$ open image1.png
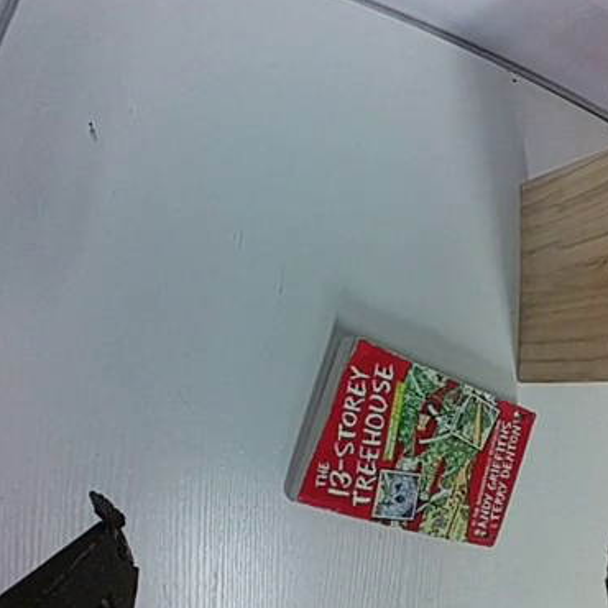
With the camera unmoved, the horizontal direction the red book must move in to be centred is left.
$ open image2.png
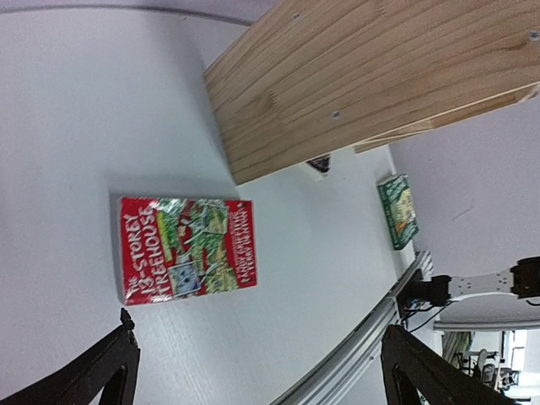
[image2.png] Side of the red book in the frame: left.
